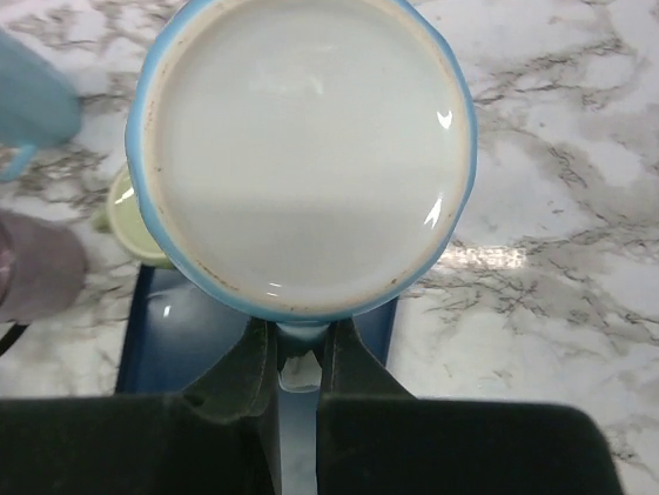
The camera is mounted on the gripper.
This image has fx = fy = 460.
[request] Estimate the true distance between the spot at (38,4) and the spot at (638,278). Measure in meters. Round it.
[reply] Roughly 0.56 meters in a straight line.
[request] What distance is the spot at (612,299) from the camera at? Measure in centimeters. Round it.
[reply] 35 centimeters.
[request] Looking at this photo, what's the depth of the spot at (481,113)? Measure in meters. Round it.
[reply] Somewhere near 0.37 meters.
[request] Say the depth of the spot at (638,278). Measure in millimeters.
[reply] The camera is 345 millimeters from the spot at (638,278).
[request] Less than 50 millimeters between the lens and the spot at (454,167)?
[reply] No
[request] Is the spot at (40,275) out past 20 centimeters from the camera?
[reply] Yes
